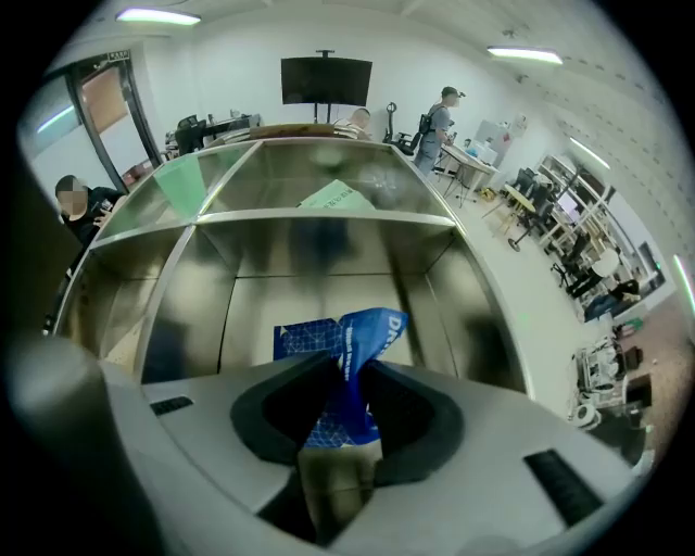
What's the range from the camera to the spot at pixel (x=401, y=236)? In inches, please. It's 5.7 inches away.
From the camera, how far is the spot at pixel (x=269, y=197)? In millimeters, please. It's roughly 247 millimeters from the lens.
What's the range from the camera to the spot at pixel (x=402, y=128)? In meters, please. Approximately 2.194 meters.
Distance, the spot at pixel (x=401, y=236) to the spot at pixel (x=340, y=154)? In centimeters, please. The distance is about 22.0 centimeters.
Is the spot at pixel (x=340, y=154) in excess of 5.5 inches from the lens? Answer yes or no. Yes
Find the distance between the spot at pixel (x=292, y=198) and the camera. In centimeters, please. Depth: 25.1 centimeters.
